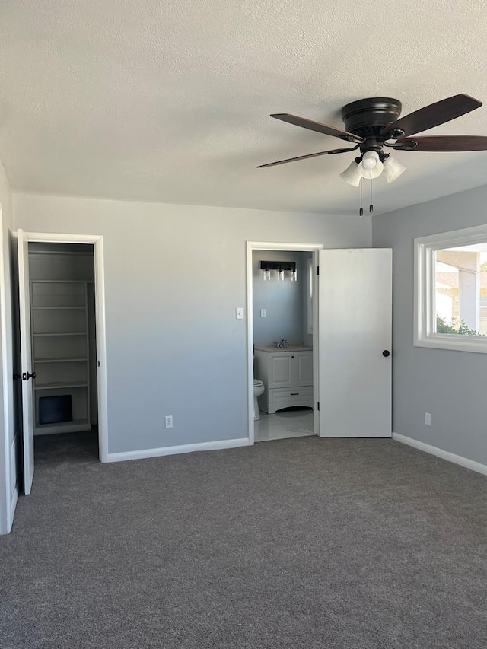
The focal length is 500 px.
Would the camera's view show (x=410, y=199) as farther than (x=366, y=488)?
Yes

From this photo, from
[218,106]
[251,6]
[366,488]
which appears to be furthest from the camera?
[366,488]

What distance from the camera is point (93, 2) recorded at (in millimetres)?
1582

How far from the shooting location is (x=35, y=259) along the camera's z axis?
18.7 feet

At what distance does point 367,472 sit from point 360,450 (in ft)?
2.10

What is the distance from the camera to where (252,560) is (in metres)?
2.73

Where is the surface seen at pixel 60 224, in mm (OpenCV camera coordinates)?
(-1577, -859, 4305)

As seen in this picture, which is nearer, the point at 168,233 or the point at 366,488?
the point at 366,488

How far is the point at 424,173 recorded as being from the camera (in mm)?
3617

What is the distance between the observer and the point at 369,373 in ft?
17.0

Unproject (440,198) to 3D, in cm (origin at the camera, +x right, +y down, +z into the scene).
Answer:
(176, -113, 446)

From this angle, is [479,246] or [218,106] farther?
[479,246]

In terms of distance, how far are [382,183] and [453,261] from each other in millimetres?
1170

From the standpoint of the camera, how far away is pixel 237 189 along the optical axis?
159 inches

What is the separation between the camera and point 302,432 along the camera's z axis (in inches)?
214

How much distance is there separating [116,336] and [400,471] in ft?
8.90

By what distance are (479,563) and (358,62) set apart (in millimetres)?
2557

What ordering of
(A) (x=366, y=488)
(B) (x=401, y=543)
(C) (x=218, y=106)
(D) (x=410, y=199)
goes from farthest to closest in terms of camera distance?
(D) (x=410, y=199) > (A) (x=366, y=488) > (B) (x=401, y=543) > (C) (x=218, y=106)

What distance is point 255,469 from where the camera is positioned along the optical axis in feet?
13.9

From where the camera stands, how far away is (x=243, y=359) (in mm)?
4961

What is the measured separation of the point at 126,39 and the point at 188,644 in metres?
2.36

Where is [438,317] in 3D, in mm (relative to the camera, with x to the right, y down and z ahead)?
(1846, -65, 4727)

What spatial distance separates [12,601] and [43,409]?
3511 millimetres
